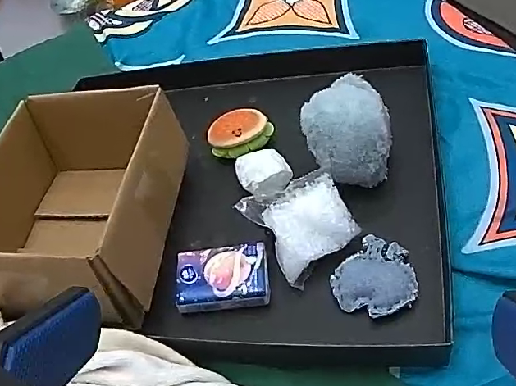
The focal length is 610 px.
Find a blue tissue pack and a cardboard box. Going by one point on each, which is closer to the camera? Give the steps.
Blue tissue pack: pixel (216, 279), depth ~ 46.1 cm
Cardboard box: pixel (70, 198), depth ~ 57.4 cm
Compare the depths: 46.1 < 57.4
Answer: blue tissue pack
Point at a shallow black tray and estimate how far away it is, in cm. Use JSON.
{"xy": [302, 328], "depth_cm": 44.3}
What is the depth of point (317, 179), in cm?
49.7
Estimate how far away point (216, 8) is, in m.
0.812
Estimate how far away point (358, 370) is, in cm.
41.5
